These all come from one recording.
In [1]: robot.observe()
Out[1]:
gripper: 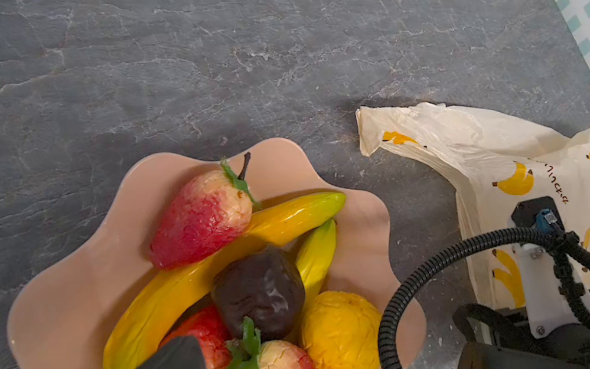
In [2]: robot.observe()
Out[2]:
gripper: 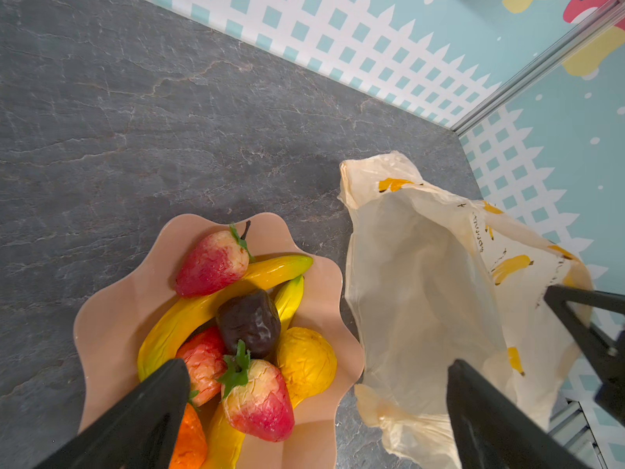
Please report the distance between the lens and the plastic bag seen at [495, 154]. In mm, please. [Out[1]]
Maybe 405 millimetres.
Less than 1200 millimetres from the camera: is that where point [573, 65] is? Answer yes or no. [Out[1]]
yes
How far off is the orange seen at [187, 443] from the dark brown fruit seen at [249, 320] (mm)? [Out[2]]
Roughly 85 millimetres.
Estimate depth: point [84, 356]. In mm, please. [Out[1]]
Estimated at 284 millimetres.
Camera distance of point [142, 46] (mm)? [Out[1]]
Depth: 408 millimetres.
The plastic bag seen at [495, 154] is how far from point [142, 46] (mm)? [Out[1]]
Roughly 373 millimetres.
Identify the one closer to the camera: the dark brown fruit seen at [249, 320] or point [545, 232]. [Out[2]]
The nearer one is the dark brown fruit seen at [249, 320].
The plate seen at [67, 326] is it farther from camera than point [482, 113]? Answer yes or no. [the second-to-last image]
no
